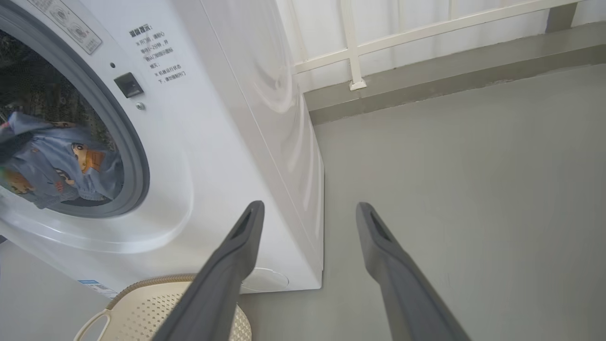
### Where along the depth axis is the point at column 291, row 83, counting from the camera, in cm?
About 47.6 centimeters.

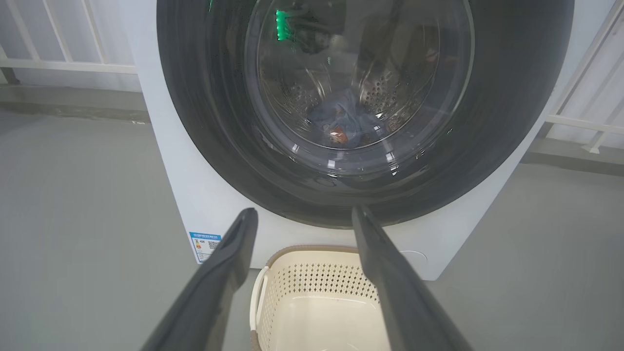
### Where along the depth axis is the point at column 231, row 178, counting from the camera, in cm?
About 34.4 centimeters.

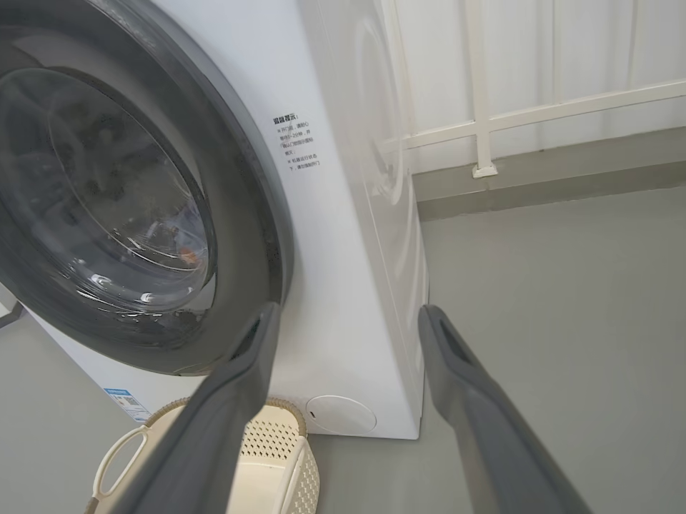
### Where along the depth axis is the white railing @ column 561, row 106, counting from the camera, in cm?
About 87.5 centimeters.

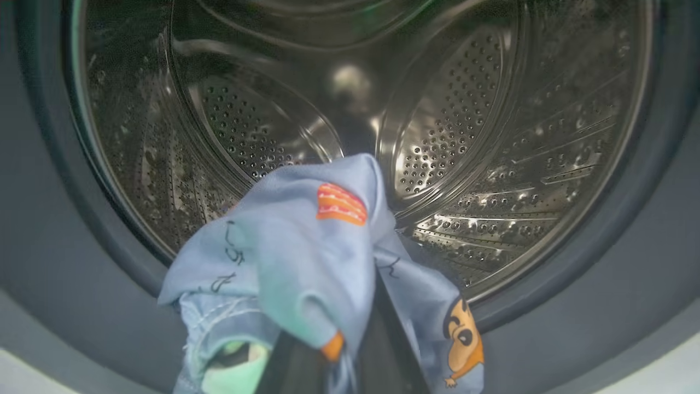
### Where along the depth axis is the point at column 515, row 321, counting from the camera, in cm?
About 16.4 centimeters.

